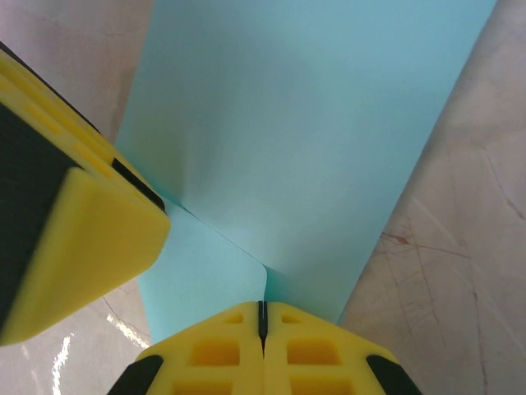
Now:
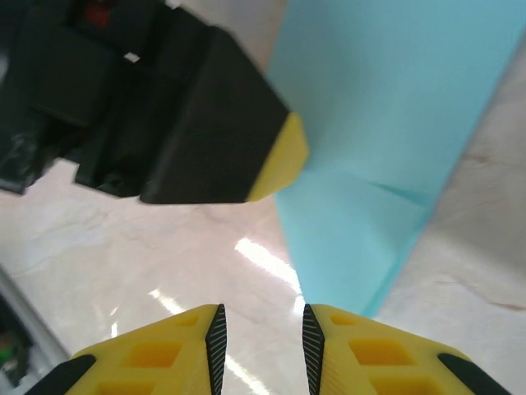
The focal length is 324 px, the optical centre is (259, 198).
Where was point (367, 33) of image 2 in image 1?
[245, 50]
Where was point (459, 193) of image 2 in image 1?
[374, 287]
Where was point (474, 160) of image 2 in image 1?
[393, 241]
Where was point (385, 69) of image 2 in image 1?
[269, 102]
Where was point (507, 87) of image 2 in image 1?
[431, 136]
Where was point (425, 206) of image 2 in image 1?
[330, 303]
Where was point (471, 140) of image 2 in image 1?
[387, 210]
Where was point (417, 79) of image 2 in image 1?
[311, 118]
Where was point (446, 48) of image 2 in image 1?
[347, 76]
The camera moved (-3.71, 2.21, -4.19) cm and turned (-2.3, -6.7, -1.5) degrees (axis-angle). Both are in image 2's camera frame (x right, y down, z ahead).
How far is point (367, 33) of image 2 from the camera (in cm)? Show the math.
In image 1: (245, 50)
Lens distortion: small
With the camera's turn undone = (245, 50) rotated by (2.3, 6.7, 1.5) degrees = (287, 34)
Parallax in x = 287 - 367 = -80 px
Pixels from centre = 287 - 259 = 28 px
Depth = (focal length * move right - pixels from centre * move ahead) / parallax = (324 * (-3.71) - 28 * (-4.19)) / (-80) = (-1202.04 - (-117.32)) / (-80) = -1084.72 / (-80) = 13.6 cm
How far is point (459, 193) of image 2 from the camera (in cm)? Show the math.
In image 1: (374, 287)
Lens distortion: small
With the camera's turn undone = (374, 287) rotated by (2.3, 6.7, 1.5) degrees = (415, 281)
Parallax in y = 281 - 193 = 88 px
Pixels from centre = 281 - 198 = 83 px
Depth = (focal length * move down - pixels from centre * move ahead) / parallax = (324 * 2.21 - 83 * (-4.19)) / 88 = (716.04 - (-347.77)) / 88 = 1063.81 / 88 = 12.1 cm
